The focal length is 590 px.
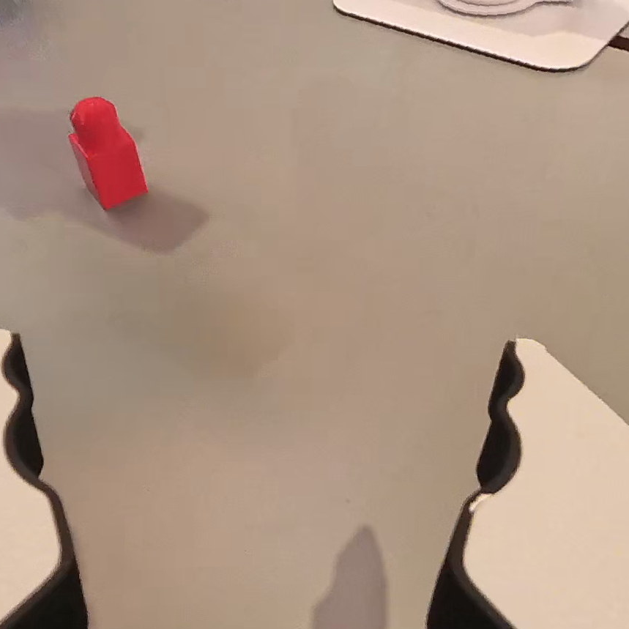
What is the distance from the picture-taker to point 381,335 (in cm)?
30.5

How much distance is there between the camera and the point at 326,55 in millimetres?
497

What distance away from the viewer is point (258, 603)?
21.6 cm

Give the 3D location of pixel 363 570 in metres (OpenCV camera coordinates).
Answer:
(0.018, 0.102, 0.225)

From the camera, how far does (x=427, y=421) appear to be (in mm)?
272

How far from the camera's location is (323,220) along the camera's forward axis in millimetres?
365

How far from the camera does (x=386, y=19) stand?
527 millimetres

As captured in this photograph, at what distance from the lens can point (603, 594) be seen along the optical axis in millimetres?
70

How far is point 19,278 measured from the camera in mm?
333

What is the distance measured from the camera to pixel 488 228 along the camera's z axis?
35.8cm
